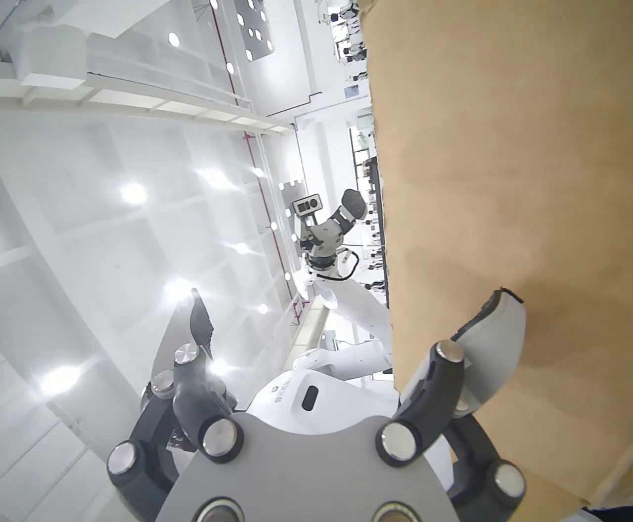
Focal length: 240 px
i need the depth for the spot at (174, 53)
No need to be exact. around 334 cm
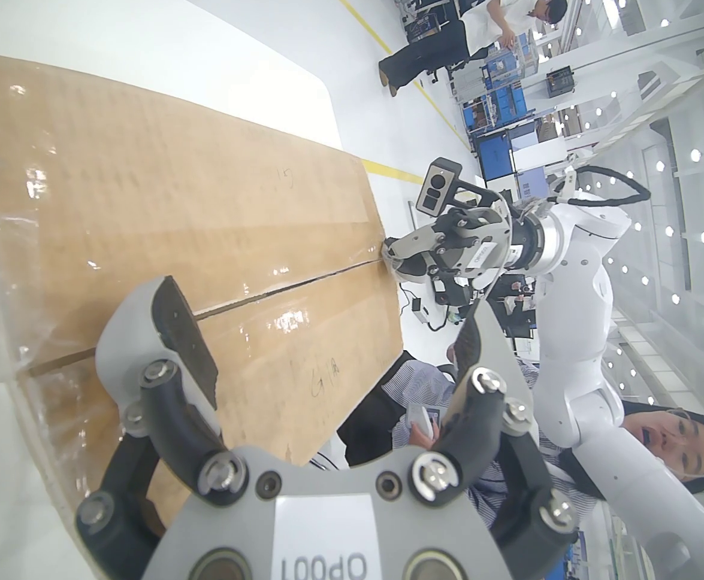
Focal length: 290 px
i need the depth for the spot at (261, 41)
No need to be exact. around 139 cm
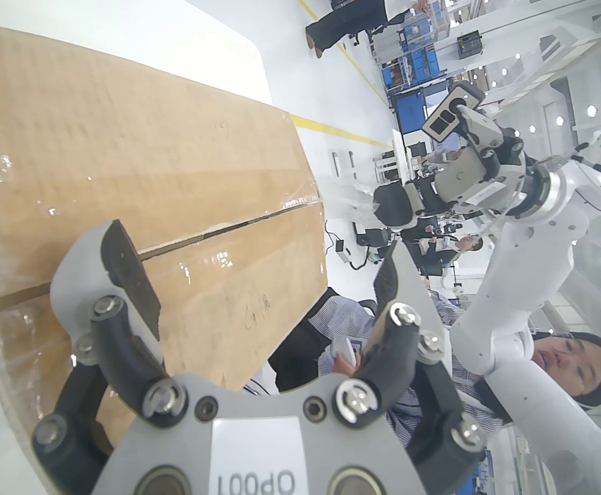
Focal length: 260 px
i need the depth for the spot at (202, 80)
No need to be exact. around 41 cm
